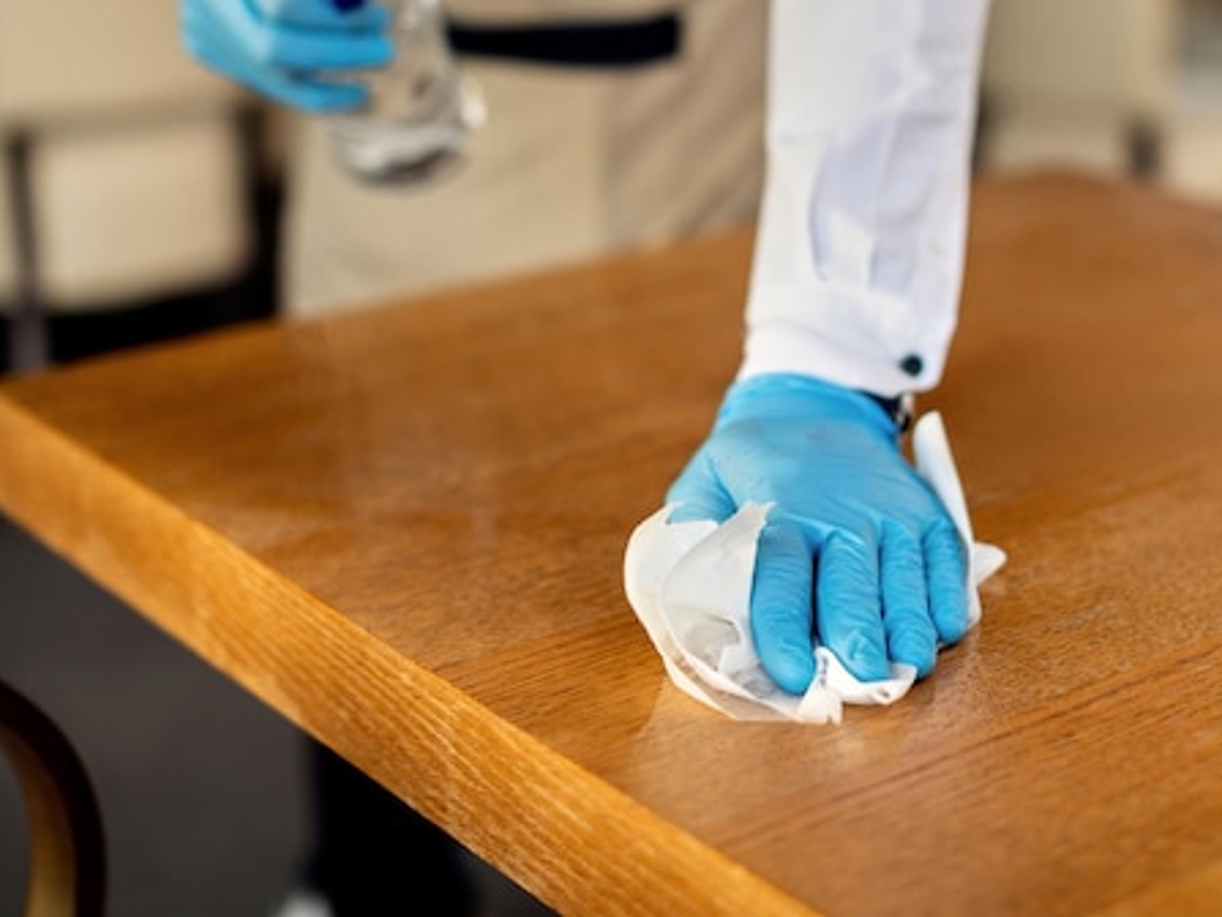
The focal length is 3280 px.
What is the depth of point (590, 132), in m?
2.090
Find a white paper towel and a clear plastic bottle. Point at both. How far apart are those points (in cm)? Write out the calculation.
White paper towel: at (721, 590), depth: about 134.7 cm
Clear plastic bottle: at (418, 39), depth: about 189.2 cm
Difference in the image plane: about 33.7 cm
Depth difference = 189.2 - 134.7 = 54.5 cm
Straight-line distance = sqrt(difference in the image plane^2 + depth difference^2) = sqrt(33.7^2 + 54.5^2) = 64.1 cm
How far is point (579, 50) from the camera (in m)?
2.089
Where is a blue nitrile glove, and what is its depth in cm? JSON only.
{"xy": [830, 528], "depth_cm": 141.1}
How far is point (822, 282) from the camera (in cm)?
158.8
